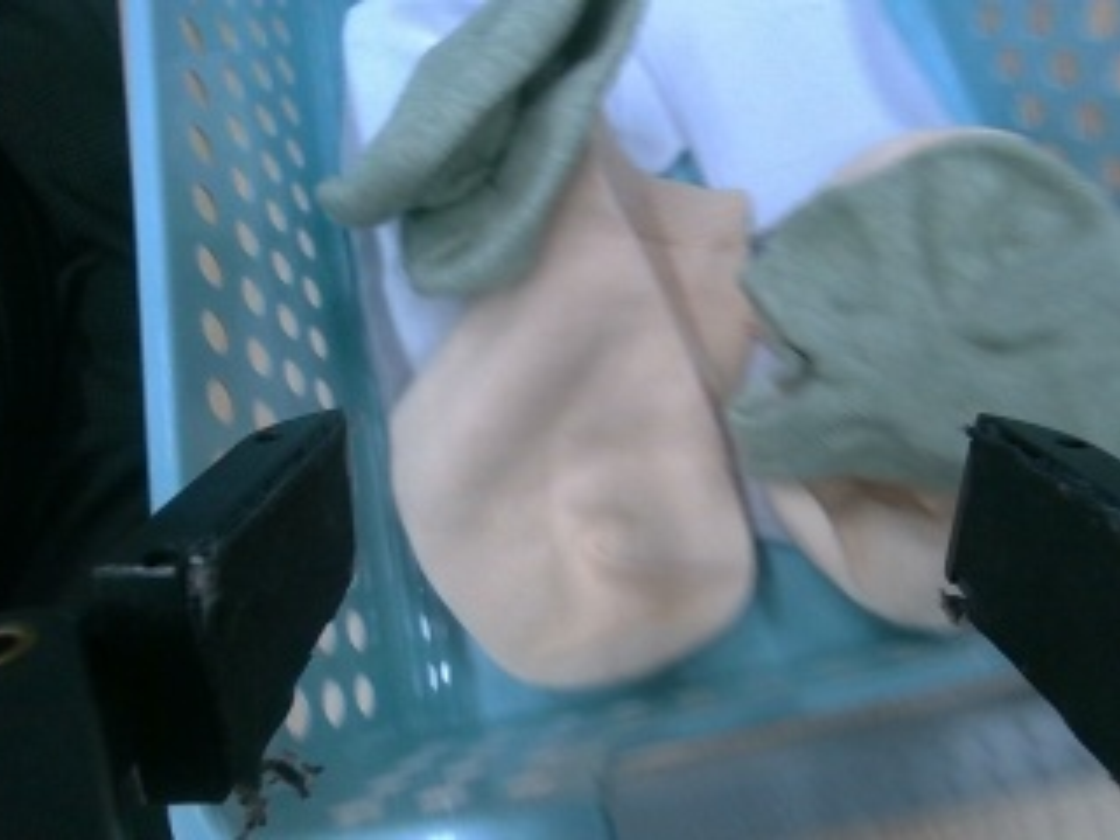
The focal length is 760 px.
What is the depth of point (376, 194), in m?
0.16
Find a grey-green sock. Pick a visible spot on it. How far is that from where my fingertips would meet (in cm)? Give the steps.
Where the fingertips would meet: at (636, 463), depth ≈ 11.2 cm
Grey-green sock: at (467, 166), depth ≈ 15.9 cm
Ahead = object depth - fingertip depth = 15.9 - 11.2 = 4.7 cm
Right of the fingertips ≈ -3.2 cm
Down from the fingertips ≈ -5.9 cm
Distance = √(ahead² + right² + down²) = √(4.7² + (-3.2)² + (-5.9)²) = 8.2 cm
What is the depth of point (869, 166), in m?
0.19
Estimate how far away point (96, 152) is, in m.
0.28
